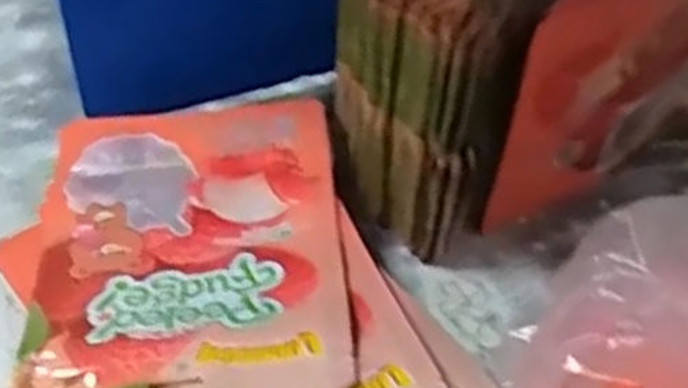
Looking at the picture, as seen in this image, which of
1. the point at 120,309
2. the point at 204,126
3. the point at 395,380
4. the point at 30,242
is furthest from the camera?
the point at 204,126

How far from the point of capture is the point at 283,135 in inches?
22.35

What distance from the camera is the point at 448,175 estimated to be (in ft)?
1.678

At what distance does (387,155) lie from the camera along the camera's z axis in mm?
538

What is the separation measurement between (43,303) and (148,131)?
0.450 ft

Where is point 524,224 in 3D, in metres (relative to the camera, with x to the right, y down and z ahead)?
(0.105, 0.018, 0.574)

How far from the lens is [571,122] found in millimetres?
527

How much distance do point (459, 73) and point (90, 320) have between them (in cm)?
21.3

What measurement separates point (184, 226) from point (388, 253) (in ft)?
0.394

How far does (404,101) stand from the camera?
0.498 metres

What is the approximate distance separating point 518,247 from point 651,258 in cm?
14.7

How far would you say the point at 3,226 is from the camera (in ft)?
1.896

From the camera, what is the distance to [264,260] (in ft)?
1.642

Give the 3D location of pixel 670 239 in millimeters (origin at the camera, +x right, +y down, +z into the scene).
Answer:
(145, 20, 444)

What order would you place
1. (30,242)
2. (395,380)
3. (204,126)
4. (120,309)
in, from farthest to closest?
1. (204,126)
2. (30,242)
3. (120,309)
4. (395,380)

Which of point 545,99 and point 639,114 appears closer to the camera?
point 545,99

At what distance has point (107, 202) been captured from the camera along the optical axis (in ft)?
1.748

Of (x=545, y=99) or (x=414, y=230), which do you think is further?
(x=414, y=230)

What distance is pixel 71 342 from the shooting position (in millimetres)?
456

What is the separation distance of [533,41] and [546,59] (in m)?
0.013

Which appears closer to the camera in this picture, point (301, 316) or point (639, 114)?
point (301, 316)

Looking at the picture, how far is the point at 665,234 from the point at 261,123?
9.47 inches

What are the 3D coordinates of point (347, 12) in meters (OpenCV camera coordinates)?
(0.002, -0.093, 0.504)
